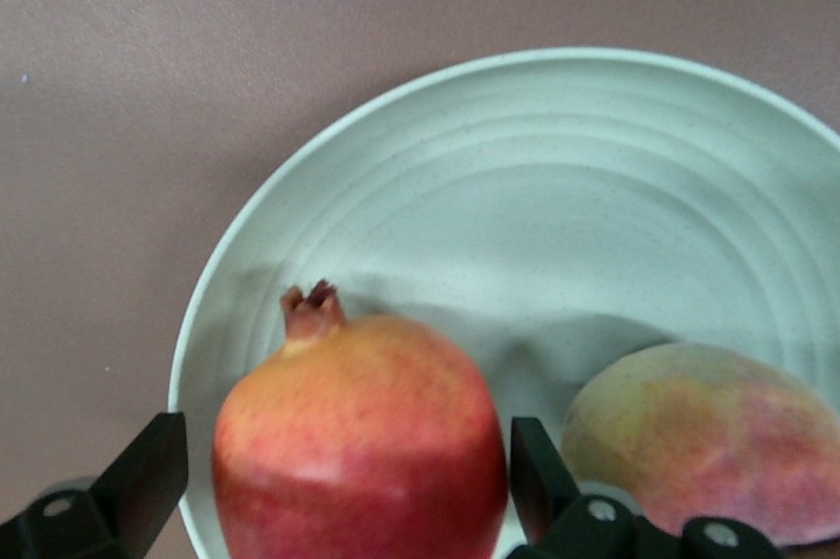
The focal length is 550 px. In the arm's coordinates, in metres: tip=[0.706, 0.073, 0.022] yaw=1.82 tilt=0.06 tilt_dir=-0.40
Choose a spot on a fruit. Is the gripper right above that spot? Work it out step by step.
Fruit: at (358, 447)
Spot straight below the gripper: (353, 428)
Gap right in the picture: about 0.006 m
Gap up in the picture: about 0.018 m (measured in the arm's xy plane; from this camera angle, the point appears below the landing spot)
Picture right, in the arm's axes = (cos(yaw), sin(yaw)) = (cos(1.82), sin(1.82)) = (-0.247, 0.969)
Picture up, in the arm's axes = (-sin(yaw), cos(yaw)) = (-0.969, -0.247)
Move = gap right * picture right + gap up * picture up = 0.006 * (-0.247, 0.969) + 0.018 * (-0.969, -0.247) = (-0.019, 0.001) m
Goal = tip + move = (0.706, 0.073) + (-0.019, 0.001) = (0.687, 0.074) m
Distance to move = sqrt((-0.019)^2 + 0.001^2) = 0.019 m
Lined up (within 0.02 m)? 0.019 < 0.02, so yes
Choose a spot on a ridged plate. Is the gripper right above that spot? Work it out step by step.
Ridged plate: at (571, 199)
Spot straight below the gripper: (353, 428)
Gap right in the picture: about 0.066 m
Gap up in the picture: about 0.067 m
Picture right, in the arm's axes = (cos(yaw), sin(yaw)) = (cos(1.82), sin(1.82)) = (-0.247, 0.969)
Picture up, in the arm's axes = (-sin(yaw), cos(yaw)) = (-0.969, -0.247)
Move = gap right * picture right + gap up * picture up = 0.066 * (-0.247, 0.969) + 0.067 * (-0.969, -0.247) = (-0.081, 0.047) m
Goal = tip + move = (0.706, 0.073) + (-0.081, 0.047) = (0.625, 0.120) m
Distance to move = sqrt((-0.081)^2 + 0.047^2) = 0.094 m
Lined up (within 0.02 m)? 0.094 >= 0.02, so no
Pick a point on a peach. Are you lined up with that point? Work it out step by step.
Peach: at (699, 440)
Spot straight below the gripper: (353, 428)
Gap right in the picture: about 0.081 m
Gap up in the picture: about 0.019 m (measured in the arm's xy plane; from this camera angle, the point appears below the landing spot)
Picture right, in the arm's axes = (cos(yaw), sin(yaw)) = (cos(1.82), sin(1.82)) = (-0.247, 0.969)
Picture up, in the arm's axes = (-sin(yaw), cos(yaw)) = (-0.969, -0.247)
Move = gap right * picture right + gap up * picture up = 0.081 * (-0.247, 0.969) + 0.019 * (-0.969, -0.247) = (-0.038, 0.074) m
Goal = tip + move = (0.706, 0.073) + (-0.038, 0.074) = (0.668, 0.147) m
Distance to move = sqrt((-0.038)^2 + 0.074^2) = 0.083 m
Lined up (within 0.02 m)? 0.083 >= 0.02, so no
